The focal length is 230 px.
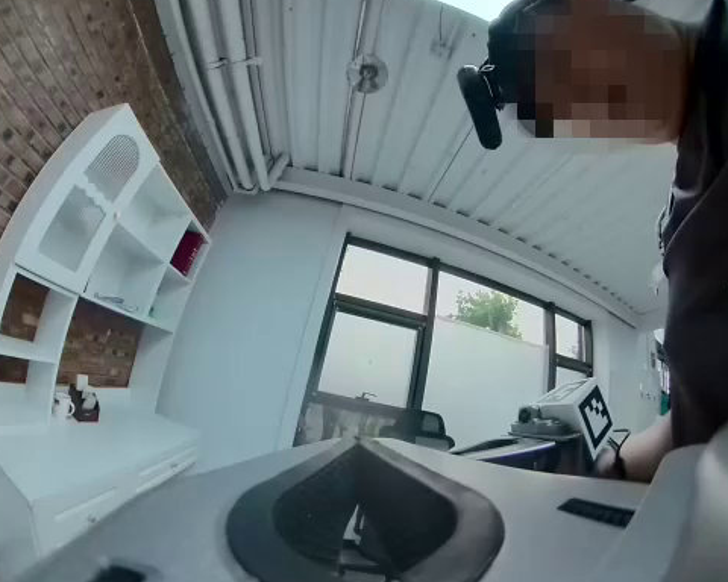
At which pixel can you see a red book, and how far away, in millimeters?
(185, 250), 1187 millimeters

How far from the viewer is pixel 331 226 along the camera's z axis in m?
1.99

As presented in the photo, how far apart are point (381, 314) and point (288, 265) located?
900 mm

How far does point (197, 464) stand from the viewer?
1110mm

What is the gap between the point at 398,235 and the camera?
7.225 ft

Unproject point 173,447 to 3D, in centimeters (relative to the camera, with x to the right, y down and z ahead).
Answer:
(-85.5, 67.4, 68.7)

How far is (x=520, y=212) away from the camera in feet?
6.38

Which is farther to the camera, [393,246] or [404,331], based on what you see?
[393,246]

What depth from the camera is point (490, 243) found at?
2.13 meters

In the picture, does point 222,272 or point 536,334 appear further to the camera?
point 536,334

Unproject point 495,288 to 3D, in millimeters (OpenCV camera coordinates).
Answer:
(1537, -56, 2513)

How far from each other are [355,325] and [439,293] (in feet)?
3.12

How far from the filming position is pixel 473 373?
2.09 metres

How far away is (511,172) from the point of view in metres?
1.61

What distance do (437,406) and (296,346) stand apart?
4.563 ft

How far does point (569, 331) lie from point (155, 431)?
4332 mm

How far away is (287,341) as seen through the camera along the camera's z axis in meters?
1.57

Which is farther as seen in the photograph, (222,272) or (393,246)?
(393,246)
